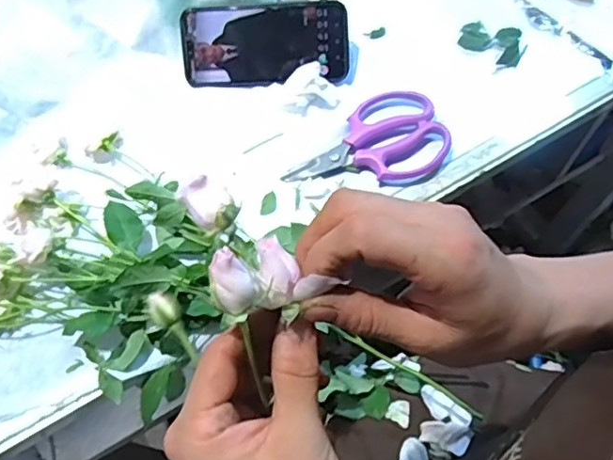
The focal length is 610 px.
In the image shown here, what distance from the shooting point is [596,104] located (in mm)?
596

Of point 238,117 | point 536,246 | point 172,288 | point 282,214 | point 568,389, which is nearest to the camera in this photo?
point 568,389

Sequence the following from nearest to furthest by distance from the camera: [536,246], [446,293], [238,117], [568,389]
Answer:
1. [446,293]
2. [568,389]
3. [238,117]
4. [536,246]

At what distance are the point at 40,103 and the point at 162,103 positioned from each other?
11.5cm

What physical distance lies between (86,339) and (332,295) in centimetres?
29.8

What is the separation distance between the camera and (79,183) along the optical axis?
0.562 meters

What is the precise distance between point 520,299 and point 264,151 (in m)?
0.352

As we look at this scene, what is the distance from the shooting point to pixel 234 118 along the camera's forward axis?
61.0 cm

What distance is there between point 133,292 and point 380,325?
263 mm

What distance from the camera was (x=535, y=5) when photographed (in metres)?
0.658

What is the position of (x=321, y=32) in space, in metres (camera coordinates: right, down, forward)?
(0.014, -0.189, 0.587)

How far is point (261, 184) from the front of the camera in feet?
1.819

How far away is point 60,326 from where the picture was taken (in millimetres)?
513

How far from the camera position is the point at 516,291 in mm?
254

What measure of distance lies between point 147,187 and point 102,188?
73mm

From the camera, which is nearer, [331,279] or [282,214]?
[331,279]

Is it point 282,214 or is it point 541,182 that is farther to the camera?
point 541,182

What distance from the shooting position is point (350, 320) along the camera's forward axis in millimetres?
248

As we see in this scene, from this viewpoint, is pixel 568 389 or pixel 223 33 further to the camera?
pixel 223 33

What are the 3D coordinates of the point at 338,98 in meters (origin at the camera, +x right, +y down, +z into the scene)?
(0.031, -0.125, 0.583)

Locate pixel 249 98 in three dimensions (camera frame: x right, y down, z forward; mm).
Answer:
(-56, -130, 604)

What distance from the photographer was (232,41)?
0.588 m

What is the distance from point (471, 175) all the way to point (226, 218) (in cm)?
32.4
